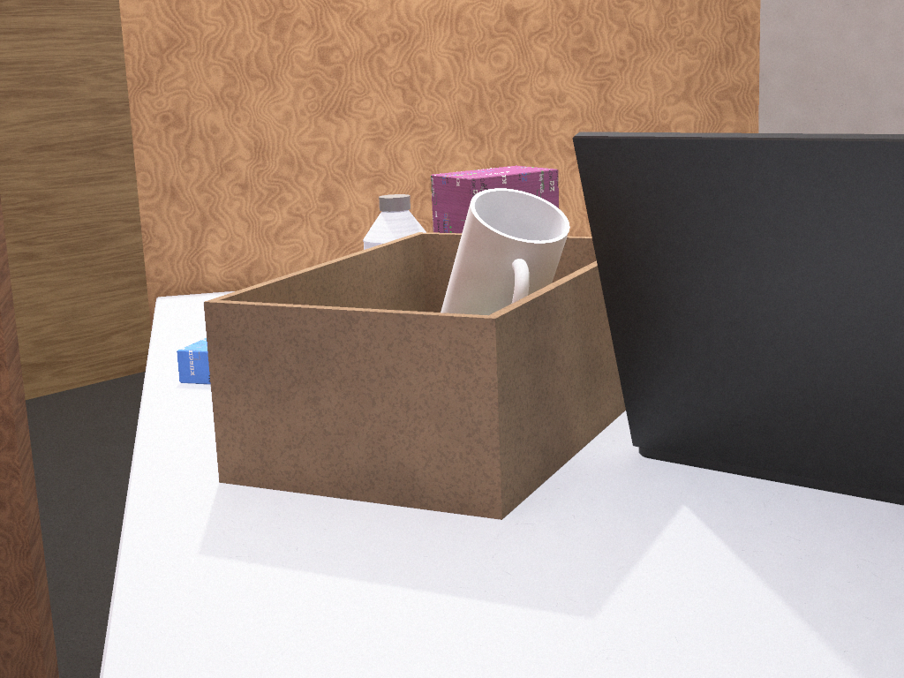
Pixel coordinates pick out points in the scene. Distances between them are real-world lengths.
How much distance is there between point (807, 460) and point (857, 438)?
0.128ft

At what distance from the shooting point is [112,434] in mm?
4079

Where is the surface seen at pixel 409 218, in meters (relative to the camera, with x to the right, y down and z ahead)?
(-0.041, -0.115, 1.200)

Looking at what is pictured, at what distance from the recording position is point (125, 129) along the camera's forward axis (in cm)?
470.4

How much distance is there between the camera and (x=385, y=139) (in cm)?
149.3

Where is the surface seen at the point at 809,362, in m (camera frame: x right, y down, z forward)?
(0.204, 0.013, 0.714)

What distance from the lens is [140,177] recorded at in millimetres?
1447

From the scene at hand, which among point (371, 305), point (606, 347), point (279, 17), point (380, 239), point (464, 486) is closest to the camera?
point (464, 486)

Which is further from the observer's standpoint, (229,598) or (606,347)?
(606,347)

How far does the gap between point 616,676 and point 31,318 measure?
4.29 meters

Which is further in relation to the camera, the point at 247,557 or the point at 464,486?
the point at 464,486

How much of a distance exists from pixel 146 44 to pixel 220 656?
99.6cm

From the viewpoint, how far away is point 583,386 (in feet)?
2.78

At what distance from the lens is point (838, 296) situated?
681 mm

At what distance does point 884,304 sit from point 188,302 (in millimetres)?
928

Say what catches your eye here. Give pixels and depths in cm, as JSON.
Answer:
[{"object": "mug", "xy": [502, 258], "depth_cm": 86.9}]

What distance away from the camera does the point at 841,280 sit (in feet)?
2.21

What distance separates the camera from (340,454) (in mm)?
769
